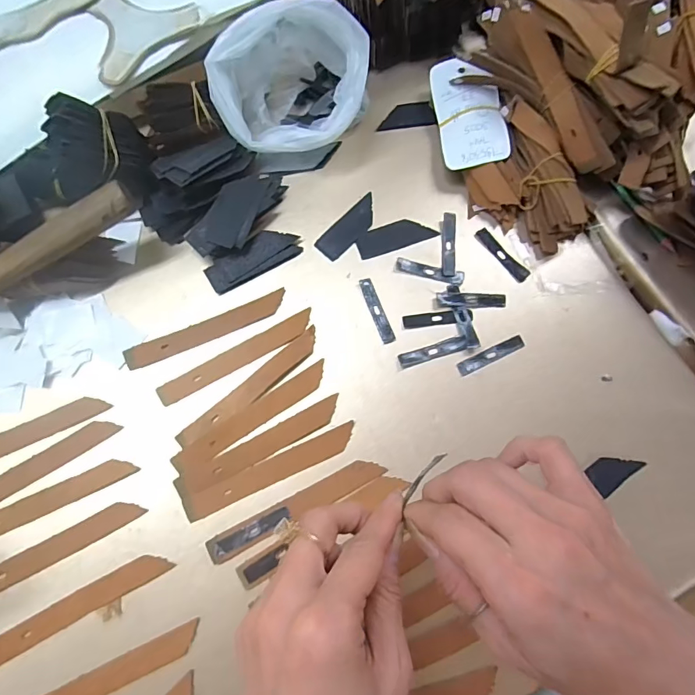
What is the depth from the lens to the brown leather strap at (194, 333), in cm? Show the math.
Opposite edges: (125, 362), (282, 300)
Real size across the line of sight ≈ 12.9 cm
Apparent size = √((282 − 125)² + (362 − 300)²) = 169 px
Focal length ≈ 450 px
Distance = focal length × real size ÷ apparent size = 450 × 12.9 ÷ 169 = 34.3 cm
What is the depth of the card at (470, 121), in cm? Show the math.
Opposite edges: (455, 58), (477, 166)
Real size across the line of sight ≈ 9.1 cm
Apparent size = √((477 − 455)² + (166 − 58)²) = 110 px
Distance = focal length × real size ÷ apparent size = 450 × 9.1 ÷ 110 = 37.2 cm
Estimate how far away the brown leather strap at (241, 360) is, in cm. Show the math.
Opposite edges: (160, 398), (309, 319)
Real size across the line of sight ≈ 12.7 cm
Apparent size = √((309 − 160)² + (398 − 319)²) = 169 px
Distance = focal length × real size ÷ apparent size = 450 × 12.7 ÷ 169 = 33.8 cm
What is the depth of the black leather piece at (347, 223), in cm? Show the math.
Opposite edges: (315, 247), (371, 194)
Real size across the line of sight ≈ 6.3 cm
Apparent size = √((371 − 315)² + (247 − 194)²) = 77 px
Distance = focal length × real size ÷ apparent size = 450 × 6.3 ÷ 77 = 36.8 cm
